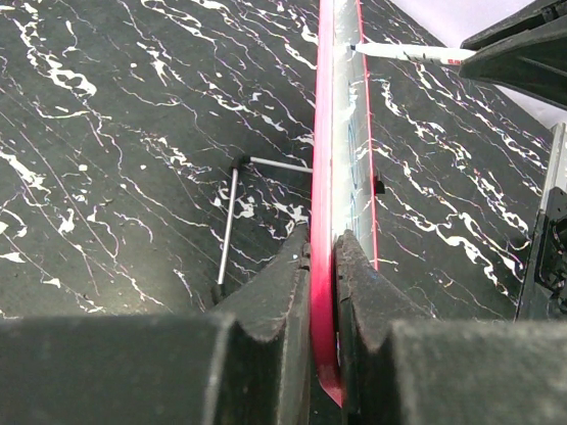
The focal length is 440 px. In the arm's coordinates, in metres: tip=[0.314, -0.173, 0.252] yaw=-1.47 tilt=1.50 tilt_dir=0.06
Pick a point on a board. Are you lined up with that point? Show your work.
Board: at (343, 192)
Going straight down, the gripper lands at: (324, 236)
Gap right in the picture ≈ -0.001 m
Gap up in the picture ≈ 0.007 m
Picture right, in the arm's axes = (cos(yaw), sin(yaw)) = (cos(-1.47), sin(-1.47)) = (0.101, -0.995)
Picture up, in the arm's axes = (-sin(yaw), cos(yaw)) = (0.995, 0.101)
Move = gap right × picture right + gap up × picture up = -0.001 × (0.101, -0.995) + 0.007 × (0.995, 0.101) = (0.007, 0.002) m
Goal = tip + move = (0.314, -0.173) + (0.007, 0.002) = (0.321, -0.171) m
Distance to move = √(0.007² + 0.002²) = 0.007 m
Lined up (within 0.02 m)? 0.007 < 0.02, so yes
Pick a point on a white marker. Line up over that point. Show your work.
White marker: at (427, 54)
Going straight down, the gripper lands at: (324, 236)
Gap right in the picture ≈ 0.082 m
Gap up in the picture ≈ 0.161 m
Picture right, in the arm's axes = (cos(yaw), sin(yaw)) = (cos(-1.47), sin(-1.47)) = (0.101, -0.995)
Picture up, in the arm's axes = (-sin(yaw), cos(yaw)) = (0.995, 0.101)
Move = gap right × picture right + gap up × picture up = 0.082 × (0.101, -0.995) + 0.161 × (0.995, 0.101) = (0.168, -0.065) m
Goal = tip + move = (0.314, -0.173) + (0.168, -0.065) = (0.482, -0.238) m
Distance to move = √(0.168² + (-0.065)²) = 0.180 m
Already lined up (within 0.02 m)? 0.180 ≥ 0.02, so no
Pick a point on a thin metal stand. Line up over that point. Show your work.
Thin metal stand: at (241, 159)
Going straight down, the gripper lands at: (324, 236)
Gap right in the picture ≈ 0.020 m, after correcting for the viewing angle (in raw pixels, the point is left of the landing spot)
Gap up in the picture ≈ 0.207 m
Picture right, in the arm's axes = (cos(yaw), sin(yaw)) = (cos(-1.47), sin(-1.47)) = (0.101, -0.995)
Picture up, in the arm's axes = (-sin(yaw), cos(yaw)) = (0.995, 0.101)
Move = gap right × picture right + gap up × picture up = 0.020 × (0.101, -0.995) + 0.207 × (0.995, 0.101) = (0.208, 0.001) m
Goal = tip + move = (0.314, -0.173) + (0.208, 0.001) = (0.522, -0.172) m
Distance to move = √(0.208² + 0.001²) = 0.208 m
Already lined up (within 0.02 m)? 0.208 ≥ 0.02, so no
